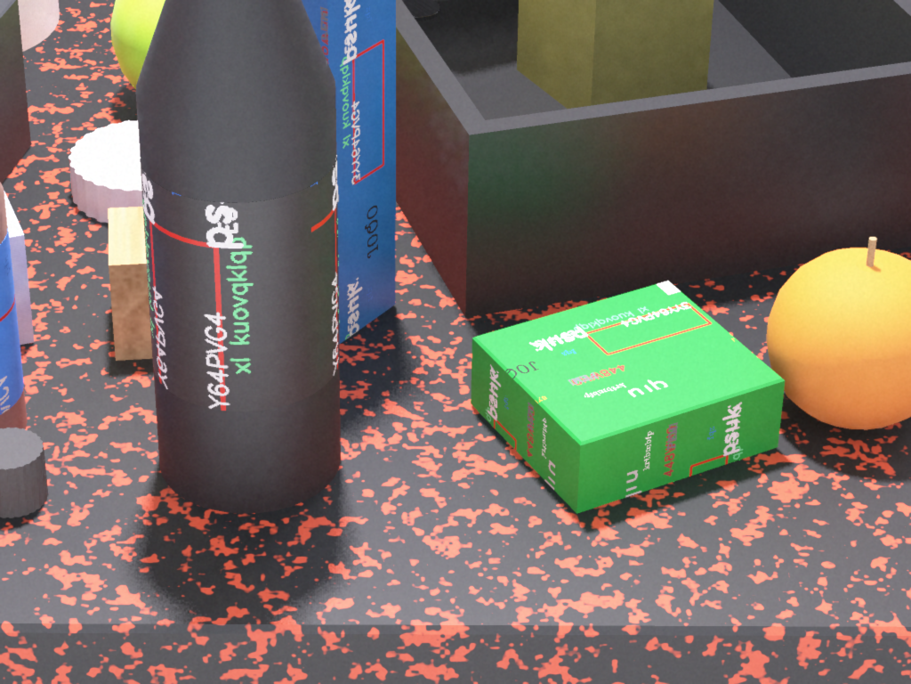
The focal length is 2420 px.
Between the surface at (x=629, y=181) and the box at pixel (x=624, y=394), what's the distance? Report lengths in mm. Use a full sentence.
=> Measured in 3D, the distance from the surface at (x=629, y=181) to the box at pixel (x=624, y=394) is 110 mm.
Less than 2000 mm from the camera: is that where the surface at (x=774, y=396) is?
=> yes
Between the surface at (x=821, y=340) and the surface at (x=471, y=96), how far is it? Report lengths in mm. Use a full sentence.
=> The surface at (x=821, y=340) lies at a distance from the surface at (x=471, y=96) of about 272 mm.
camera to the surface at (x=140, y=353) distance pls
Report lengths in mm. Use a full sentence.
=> The picture puts the surface at (x=140, y=353) at a depth of 850 mm.
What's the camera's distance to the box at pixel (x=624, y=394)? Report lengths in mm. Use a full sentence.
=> Measured from the camera, the box at pixel (x=624, y=394) is 787 mm away.
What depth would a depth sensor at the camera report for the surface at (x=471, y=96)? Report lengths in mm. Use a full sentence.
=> Along the camera's viewing axis, the surface at (x=471, y=96) is 1016 mm out.
